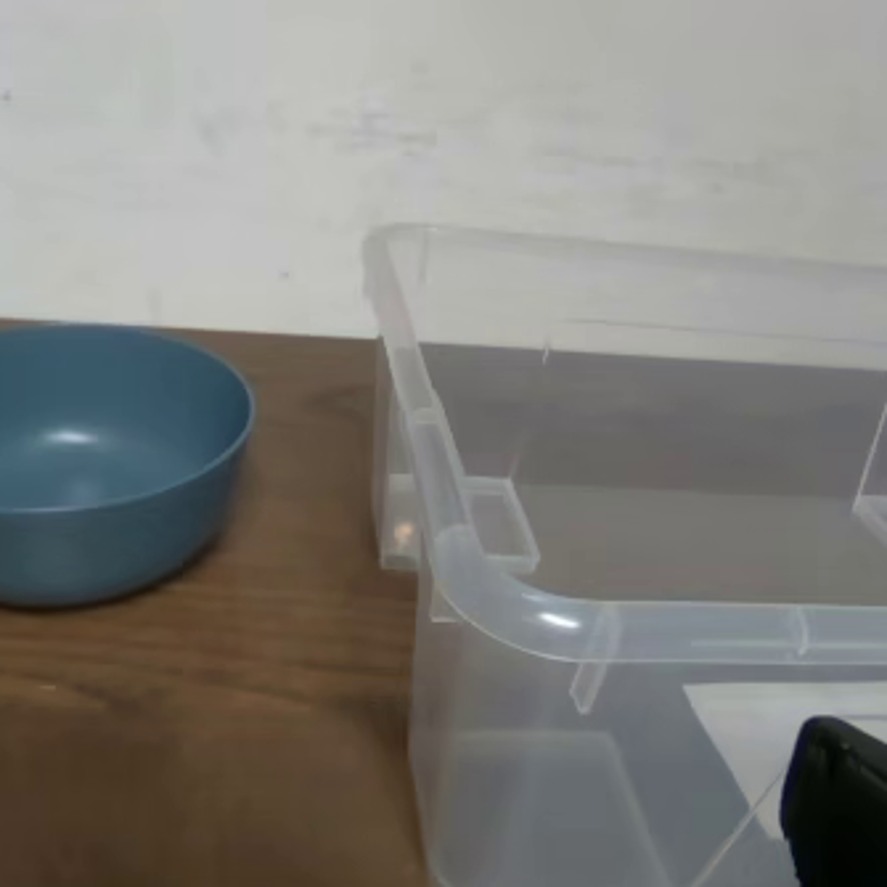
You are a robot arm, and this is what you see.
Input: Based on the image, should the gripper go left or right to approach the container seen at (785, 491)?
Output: Right.
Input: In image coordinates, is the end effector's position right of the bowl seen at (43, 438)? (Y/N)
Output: Y.
